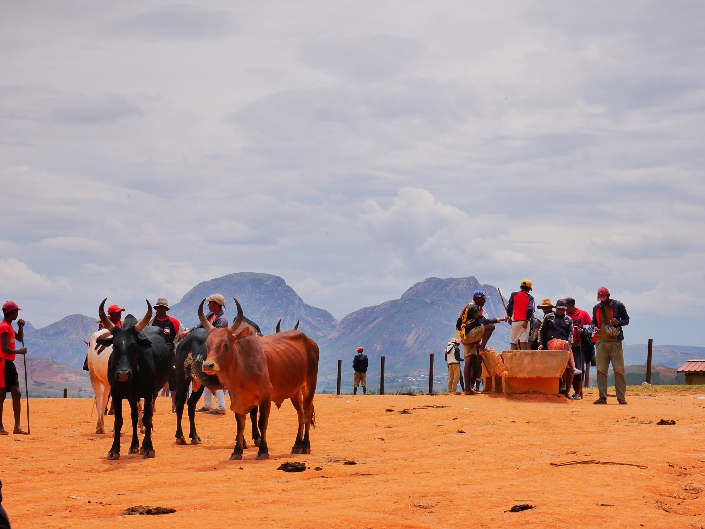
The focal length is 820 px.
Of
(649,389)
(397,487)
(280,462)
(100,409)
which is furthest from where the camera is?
(649,389)

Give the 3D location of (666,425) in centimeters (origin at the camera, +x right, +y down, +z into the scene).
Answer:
(520, 267, 1352)

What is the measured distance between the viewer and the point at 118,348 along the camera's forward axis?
11953 mm

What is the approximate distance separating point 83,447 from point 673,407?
11627 mm

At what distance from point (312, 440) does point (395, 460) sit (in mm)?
2743

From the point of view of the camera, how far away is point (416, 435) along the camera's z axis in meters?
13.7

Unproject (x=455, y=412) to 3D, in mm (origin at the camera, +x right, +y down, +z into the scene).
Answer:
(1993, 2852, 15727)

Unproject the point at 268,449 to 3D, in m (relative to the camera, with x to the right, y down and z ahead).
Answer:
(-1.26, 2.79, 12.30)

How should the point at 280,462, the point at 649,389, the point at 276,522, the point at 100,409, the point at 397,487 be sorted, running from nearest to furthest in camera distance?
the point at 276,522, the point at 397,487, the point at 280,462, the point at 100,409, the point at 649,389

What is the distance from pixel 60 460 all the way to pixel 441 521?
21.2ft

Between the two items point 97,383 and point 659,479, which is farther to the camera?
point 97,383

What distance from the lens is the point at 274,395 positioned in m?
11.7

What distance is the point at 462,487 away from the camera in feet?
28.5

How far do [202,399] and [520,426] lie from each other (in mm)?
8907

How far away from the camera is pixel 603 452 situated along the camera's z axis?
10391mm

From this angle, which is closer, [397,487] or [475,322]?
[397,487]

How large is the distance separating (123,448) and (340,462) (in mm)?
4031

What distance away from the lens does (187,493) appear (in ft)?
28.1

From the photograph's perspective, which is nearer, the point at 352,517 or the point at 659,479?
the point at 352,517

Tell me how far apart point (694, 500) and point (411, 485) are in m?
2.84

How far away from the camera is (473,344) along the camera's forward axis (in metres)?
18.8

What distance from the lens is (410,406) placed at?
1731 centimetres

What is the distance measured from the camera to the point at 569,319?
754 inches
